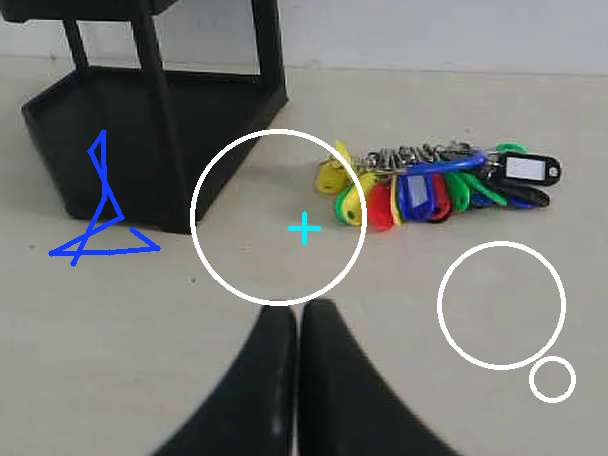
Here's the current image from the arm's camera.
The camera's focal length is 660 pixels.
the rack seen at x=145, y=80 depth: 417 mm
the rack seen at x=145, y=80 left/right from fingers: left by 95 mm
